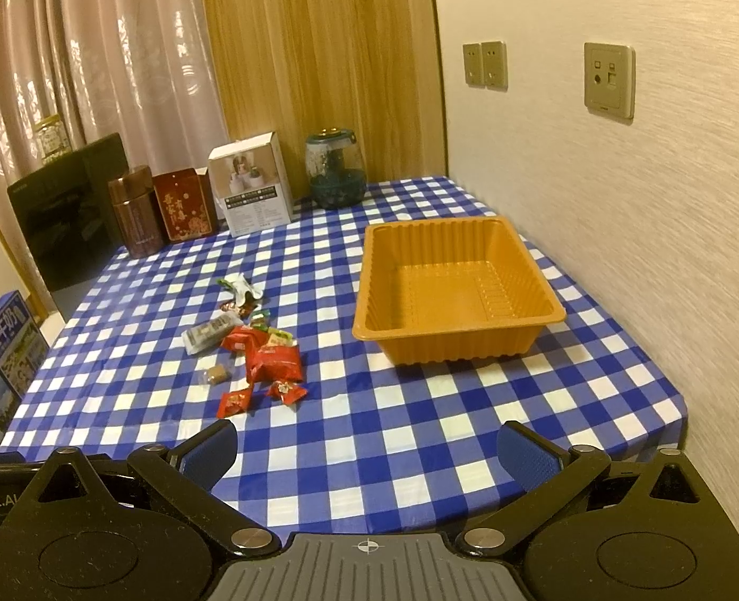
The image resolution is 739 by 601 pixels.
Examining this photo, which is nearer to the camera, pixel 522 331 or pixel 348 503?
pixel 348 503

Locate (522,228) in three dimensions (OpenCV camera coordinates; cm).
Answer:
(26.7, -12.8, 65.3)

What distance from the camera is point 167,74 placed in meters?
1.354

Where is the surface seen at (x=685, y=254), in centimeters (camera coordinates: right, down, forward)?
(31.3, -5.2, 30.0)

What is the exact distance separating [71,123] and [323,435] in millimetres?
1829

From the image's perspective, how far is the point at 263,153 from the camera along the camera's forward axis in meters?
0.722

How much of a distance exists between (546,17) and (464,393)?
0.507 m

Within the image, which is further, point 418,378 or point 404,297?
point 404,297

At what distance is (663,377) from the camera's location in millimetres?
344

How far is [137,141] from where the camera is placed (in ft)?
4.804

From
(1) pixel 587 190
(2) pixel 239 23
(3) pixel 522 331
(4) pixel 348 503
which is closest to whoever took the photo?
(4) pixel 348 503

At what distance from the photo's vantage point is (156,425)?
385 mm

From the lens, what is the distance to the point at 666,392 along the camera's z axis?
327 millimetres

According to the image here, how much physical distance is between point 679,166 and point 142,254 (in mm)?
958

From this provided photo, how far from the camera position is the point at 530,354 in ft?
1.353

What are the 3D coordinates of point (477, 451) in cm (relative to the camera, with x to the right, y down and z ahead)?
(9.4, 13.0, 32.0)

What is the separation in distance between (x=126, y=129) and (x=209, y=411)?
1647mm

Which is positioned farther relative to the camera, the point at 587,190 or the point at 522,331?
the point at 587,190

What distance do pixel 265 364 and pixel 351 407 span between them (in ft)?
0.351

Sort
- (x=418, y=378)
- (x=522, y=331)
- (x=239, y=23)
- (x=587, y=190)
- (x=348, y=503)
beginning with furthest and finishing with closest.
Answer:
1. (x=239, y=23)
2. (x=587, y=190)
3. (x=418, y=378)
4. (x=522, y=331)
5. (x=348, y=503)

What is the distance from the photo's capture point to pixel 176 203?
772 mm

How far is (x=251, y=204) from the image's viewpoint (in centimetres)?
77.5

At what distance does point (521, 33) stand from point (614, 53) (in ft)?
0.710
